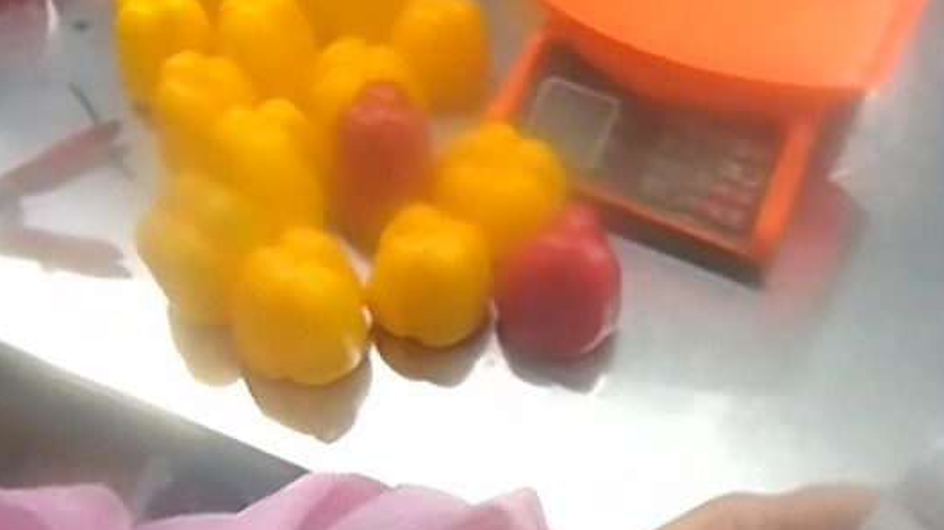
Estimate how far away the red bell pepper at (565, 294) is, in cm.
76.4
